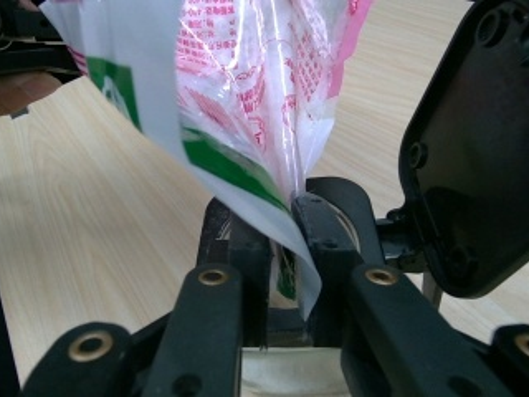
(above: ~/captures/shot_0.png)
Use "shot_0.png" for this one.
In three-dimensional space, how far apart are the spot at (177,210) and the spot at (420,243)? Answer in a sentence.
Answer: My estimate is 19.3 centimeters.
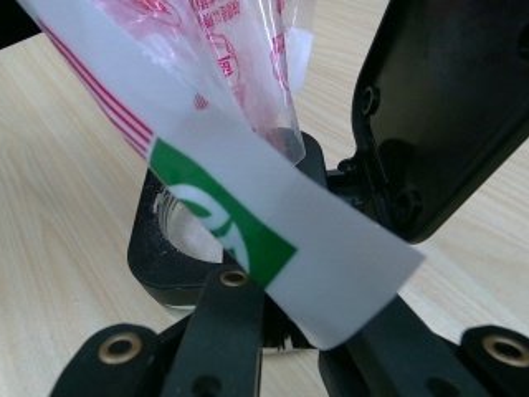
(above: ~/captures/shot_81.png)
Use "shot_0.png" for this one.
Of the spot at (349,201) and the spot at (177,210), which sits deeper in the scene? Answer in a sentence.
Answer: The spot at (177,210) is more distant.
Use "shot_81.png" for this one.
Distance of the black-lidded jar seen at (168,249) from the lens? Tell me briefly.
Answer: Approximately 12.4 centimeters.
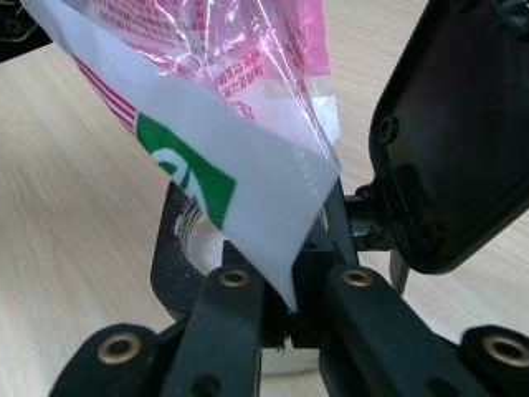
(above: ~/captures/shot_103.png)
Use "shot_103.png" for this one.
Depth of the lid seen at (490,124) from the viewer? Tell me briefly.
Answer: 8.9 centimeters or so.
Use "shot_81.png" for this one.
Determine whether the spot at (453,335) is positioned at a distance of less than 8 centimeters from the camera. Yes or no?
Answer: no
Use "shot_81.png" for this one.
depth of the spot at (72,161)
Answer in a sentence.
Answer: It's roughly 28.0 centimeters from the lens.
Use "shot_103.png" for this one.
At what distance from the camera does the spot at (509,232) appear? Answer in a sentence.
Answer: It's 22.6 centimeters away.
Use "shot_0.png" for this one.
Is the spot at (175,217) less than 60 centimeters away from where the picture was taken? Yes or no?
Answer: yes
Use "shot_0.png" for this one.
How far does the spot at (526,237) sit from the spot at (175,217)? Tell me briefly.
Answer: Roughly 23.0 centimeters in a straight line.
